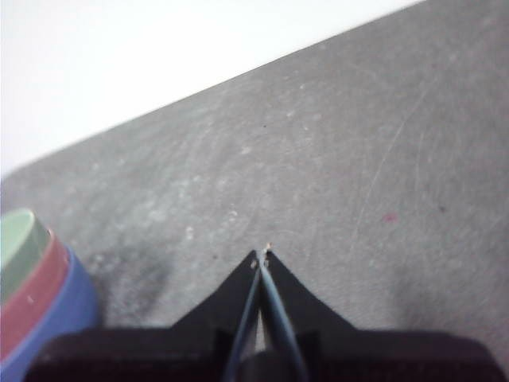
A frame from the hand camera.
[request] Would a gripper starting at the left edge of the image have more or less risk of hitting the red bowl located at (x=29, y=302) than one at the right edge?
[reply] More
[request] After flipping this image so top swaps with bottom, is the green bowl located at (x=25, y=238) on the left or right?
[reply] Left
[request] Would the blue bowl located at (x=73, y=312) be cut away before the middle if you cropped the photo bit by bit from its left side?
[reply] Yes
[request] To blur out the red bowl located at (x=29, y=302) for privacy, which half of the image should I blur, right or left?
[reply] Left
